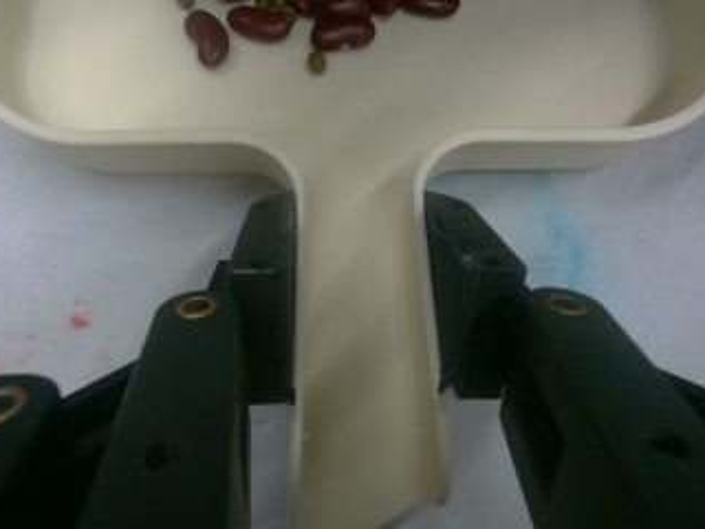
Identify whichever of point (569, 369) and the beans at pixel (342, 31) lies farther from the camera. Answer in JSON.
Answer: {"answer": "beans at pixel (342, 31)"}
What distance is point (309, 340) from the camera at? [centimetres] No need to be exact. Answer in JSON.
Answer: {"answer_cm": 10}
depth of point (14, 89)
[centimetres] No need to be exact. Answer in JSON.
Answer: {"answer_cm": 10}
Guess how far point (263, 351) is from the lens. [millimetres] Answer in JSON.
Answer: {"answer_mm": 73}
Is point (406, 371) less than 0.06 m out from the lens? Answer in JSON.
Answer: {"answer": false}
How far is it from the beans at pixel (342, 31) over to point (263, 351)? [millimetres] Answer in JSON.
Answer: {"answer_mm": 83}
